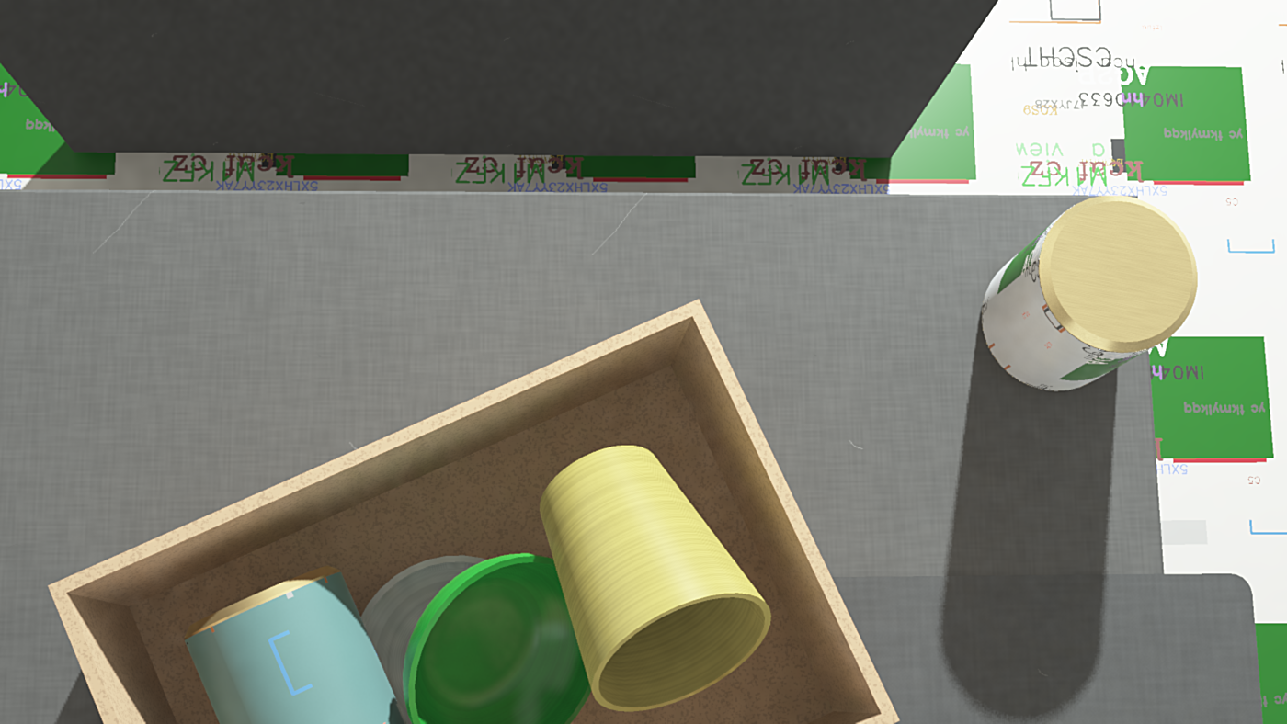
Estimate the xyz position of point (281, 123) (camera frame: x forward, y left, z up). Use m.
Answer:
(1.462, 0.303, 0.200)

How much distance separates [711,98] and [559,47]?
0.168 meters

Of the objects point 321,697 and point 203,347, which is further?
point 203,347

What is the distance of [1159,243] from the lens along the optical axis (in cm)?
79.6

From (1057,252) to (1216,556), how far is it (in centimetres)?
83.4

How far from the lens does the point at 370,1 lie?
120.8 centimetres

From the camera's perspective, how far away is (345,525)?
33.56 inches

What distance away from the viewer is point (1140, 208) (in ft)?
2.618

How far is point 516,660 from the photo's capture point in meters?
0.815

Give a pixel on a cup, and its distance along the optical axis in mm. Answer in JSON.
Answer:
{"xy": [643, 576], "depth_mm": 713}

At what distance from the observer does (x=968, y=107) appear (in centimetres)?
159.4

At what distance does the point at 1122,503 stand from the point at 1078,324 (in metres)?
0.141

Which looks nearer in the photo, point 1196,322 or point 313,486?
point 313,486

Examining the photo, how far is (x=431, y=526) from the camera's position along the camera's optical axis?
0.855 meters

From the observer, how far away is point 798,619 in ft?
2.743

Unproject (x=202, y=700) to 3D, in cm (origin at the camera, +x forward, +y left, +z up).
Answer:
(83.2, 21.0, -16.2)

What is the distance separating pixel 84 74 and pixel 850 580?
786 millimetres

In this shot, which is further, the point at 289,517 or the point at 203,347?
the point at 203,347
